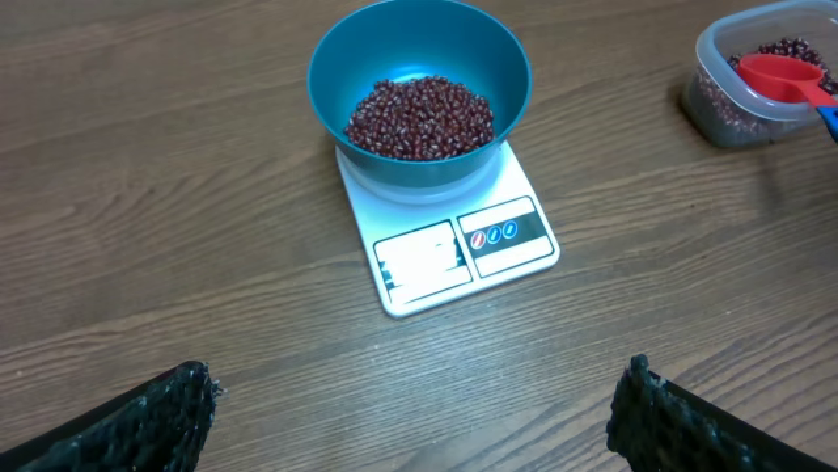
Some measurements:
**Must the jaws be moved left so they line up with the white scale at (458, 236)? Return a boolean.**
False

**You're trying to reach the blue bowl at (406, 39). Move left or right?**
Left.

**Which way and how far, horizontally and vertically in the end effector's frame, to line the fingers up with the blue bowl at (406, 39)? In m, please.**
0.013 meters to the left, then 0.064 meters up.

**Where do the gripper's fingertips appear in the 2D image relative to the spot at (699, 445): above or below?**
Above.

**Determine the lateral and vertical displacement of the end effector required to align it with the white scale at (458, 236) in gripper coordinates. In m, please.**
0.031 meters to the right, then 0.082 meters down.

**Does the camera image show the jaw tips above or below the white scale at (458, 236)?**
Below.

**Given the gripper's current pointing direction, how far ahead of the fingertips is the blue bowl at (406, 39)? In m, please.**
0.344 meters.

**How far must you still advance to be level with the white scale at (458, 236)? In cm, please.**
24.6 centimeters.

